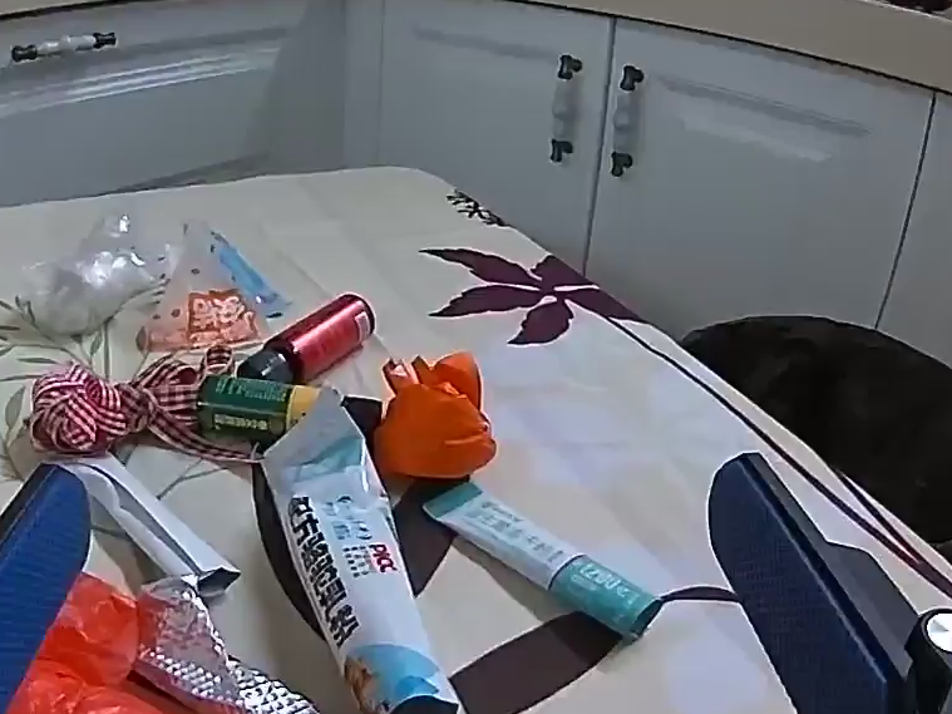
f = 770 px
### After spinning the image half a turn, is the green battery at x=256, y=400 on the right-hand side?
yes

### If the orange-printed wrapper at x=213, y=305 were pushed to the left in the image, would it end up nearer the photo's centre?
no

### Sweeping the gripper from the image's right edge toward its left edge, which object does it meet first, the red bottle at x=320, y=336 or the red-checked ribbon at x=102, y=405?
the red bottle

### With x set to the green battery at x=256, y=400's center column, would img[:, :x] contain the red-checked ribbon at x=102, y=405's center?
yes

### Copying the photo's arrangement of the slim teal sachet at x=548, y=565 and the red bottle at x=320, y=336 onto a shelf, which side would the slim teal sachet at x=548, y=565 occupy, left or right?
right

